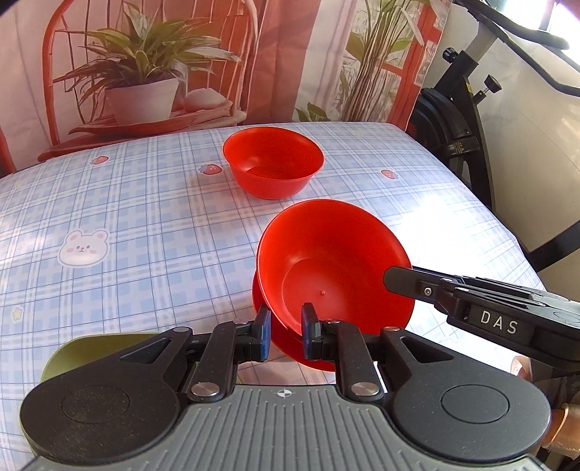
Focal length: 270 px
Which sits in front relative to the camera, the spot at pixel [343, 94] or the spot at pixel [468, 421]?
The spot at pixel [468, 421]
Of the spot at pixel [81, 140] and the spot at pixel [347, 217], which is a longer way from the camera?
The spot at pixel [81, 140]
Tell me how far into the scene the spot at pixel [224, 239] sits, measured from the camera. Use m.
0.275 m
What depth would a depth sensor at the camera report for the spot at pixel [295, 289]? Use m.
0.188 m
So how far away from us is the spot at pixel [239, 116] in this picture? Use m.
0.545 m
